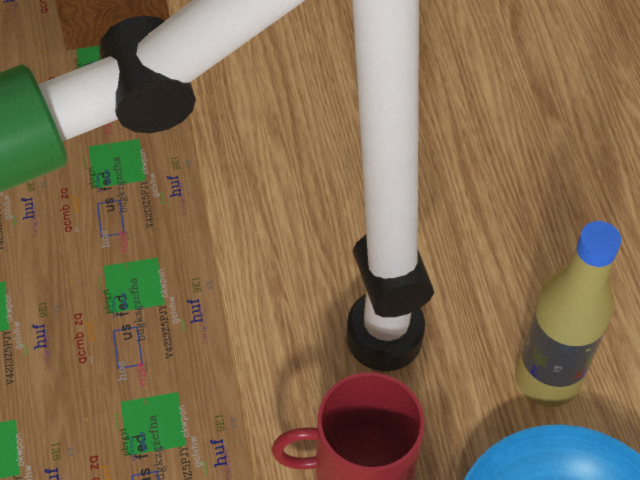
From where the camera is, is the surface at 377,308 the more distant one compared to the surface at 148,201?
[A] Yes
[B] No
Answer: B
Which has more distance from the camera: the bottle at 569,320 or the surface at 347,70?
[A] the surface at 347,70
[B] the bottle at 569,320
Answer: A
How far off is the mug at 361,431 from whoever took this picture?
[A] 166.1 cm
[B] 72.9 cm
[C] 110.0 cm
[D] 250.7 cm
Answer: C
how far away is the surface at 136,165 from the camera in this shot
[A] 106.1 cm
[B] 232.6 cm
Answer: B
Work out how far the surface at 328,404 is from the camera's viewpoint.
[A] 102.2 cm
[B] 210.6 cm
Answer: A
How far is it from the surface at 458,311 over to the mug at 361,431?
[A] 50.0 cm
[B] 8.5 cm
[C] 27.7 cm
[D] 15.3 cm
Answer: D
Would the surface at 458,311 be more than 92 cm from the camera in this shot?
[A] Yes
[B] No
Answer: A
